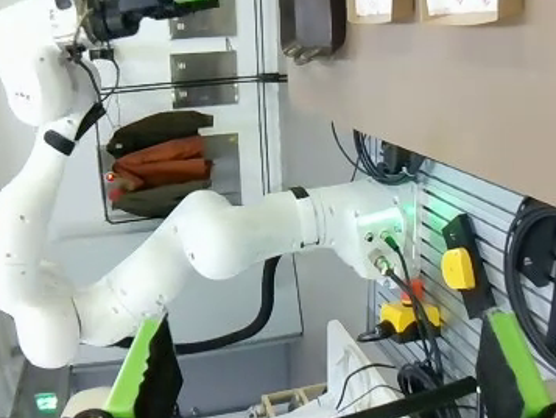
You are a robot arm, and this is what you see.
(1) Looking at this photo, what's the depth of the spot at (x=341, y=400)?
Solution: 46 inches.
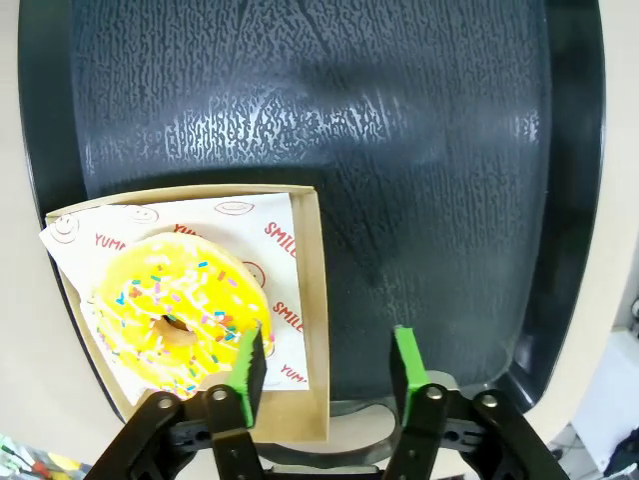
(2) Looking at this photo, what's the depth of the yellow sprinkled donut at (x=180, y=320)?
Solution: 6 inches.
